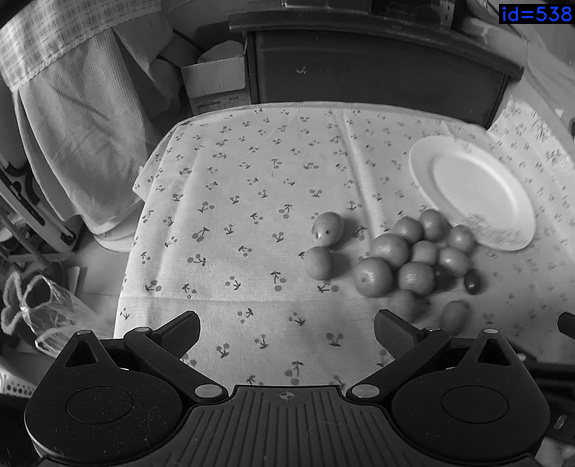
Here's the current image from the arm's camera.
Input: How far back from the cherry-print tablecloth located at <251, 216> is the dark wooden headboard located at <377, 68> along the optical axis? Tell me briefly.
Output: Around 53 mm, I think.
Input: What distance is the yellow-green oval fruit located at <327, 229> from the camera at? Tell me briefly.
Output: Estimated at 227 mm.
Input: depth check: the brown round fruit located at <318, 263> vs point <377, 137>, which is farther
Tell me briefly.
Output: My answer is point <377, 137>.
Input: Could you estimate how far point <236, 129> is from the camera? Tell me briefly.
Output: It's roughly 352 mm from the lens.
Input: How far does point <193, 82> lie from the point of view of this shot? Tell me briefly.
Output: 423 mm or so.
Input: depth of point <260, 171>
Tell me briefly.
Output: It's 301 mm away.
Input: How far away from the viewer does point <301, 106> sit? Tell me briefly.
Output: Its depth is about 373 mm.
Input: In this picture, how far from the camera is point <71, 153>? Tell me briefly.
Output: 368 mm from the camera.
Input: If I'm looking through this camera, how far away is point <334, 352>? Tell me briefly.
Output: 190 mm or so.
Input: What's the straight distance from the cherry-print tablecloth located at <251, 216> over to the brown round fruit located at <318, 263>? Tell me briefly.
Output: I get 91 mm.
